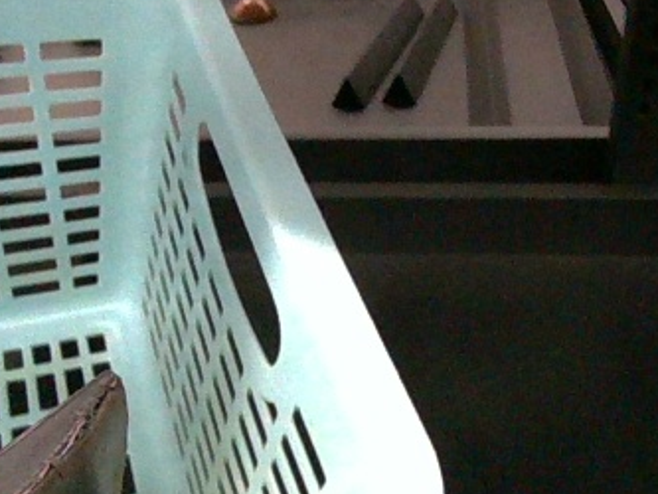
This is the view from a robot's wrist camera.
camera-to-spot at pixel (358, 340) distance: 22 cm.
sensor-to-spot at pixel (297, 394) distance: 24 cm.
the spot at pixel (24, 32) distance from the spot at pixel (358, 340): 21 cm.
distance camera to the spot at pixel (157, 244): 39 cm.
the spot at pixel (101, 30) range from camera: 35 cm.
